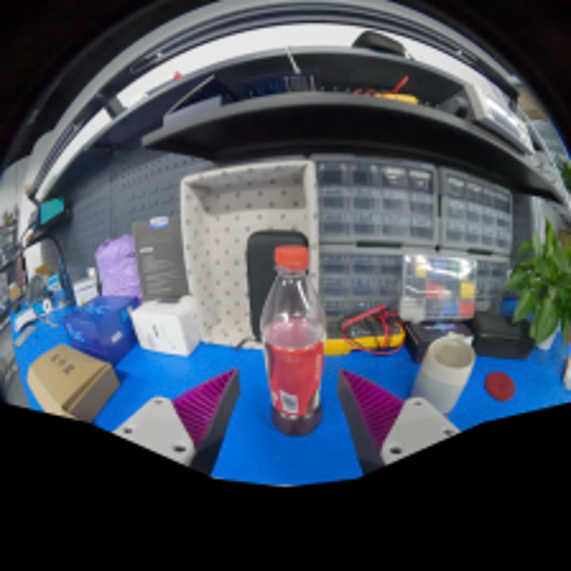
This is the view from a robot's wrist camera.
Scanning this image left to right, as in English, would you reach the white cup before or after the centre? Format: JSON
Answer: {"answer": "after"}
Which image half, right or left, should the arm drop a lid in so it is on the other side from the white cup? Format: JSON
Answer: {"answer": "left"}
